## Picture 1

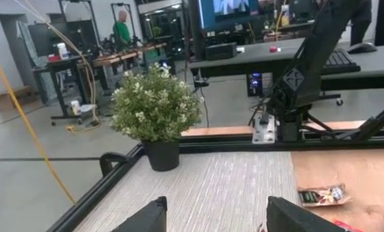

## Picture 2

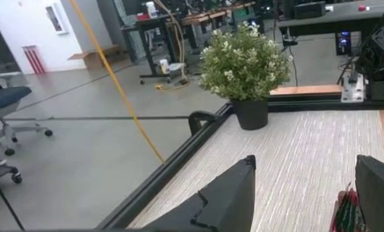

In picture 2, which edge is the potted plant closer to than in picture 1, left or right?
Right
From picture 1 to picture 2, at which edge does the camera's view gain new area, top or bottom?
Bottom
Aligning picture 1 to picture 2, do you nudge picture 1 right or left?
Right
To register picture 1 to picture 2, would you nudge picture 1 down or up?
Up
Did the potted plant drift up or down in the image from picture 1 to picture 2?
Up
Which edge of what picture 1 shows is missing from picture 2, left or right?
Right
